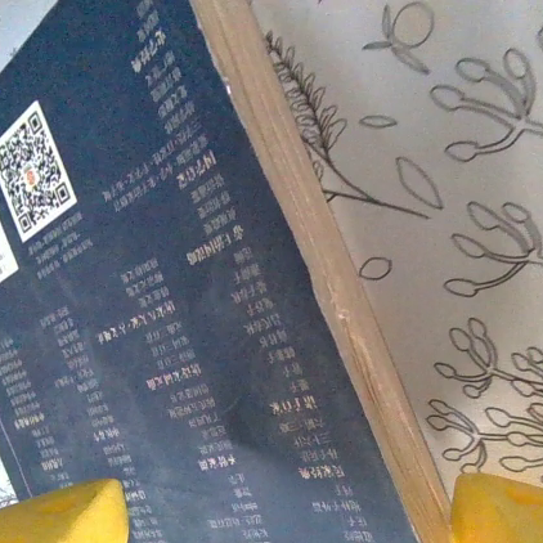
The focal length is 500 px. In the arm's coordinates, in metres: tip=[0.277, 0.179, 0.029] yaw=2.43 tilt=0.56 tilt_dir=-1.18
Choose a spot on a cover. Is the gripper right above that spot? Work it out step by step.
Cover: pixel (216, 387)
Where the gripper would land: (304, 484)
Gap right in the picture ≈ -0.020 m
Gap up in the picture ≈ 0.017 m
Picture right, in the arm's axes = (cos(yaw), sin(yaw)) = (cos(2.43), sin(2.43)) = (-0.757, 0.653)
Picture up, in the arm's axes = (-sin(yaw), cos(yaw)) = (-0.653, -0.757)
Move = gap right · picture right + gap up · picture up = -0.020 · (-0.757, 0.653) + 0.017 · (-0.653, -0.757) = (0.004, -0.026) m
Target = tip + move = (0.277, 0.179) + (0.004, -0.026) = (0.281, 0.153) m
Distance to move = √(0.004² + (-0.026)²) = 0.026 m
Lined up (within 0.02 m)? 0.026 ≥ 0.02, so no
